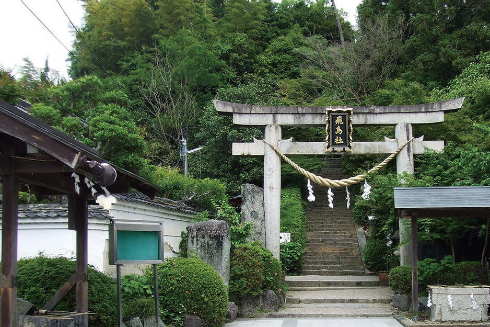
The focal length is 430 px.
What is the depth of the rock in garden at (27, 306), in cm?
515.2
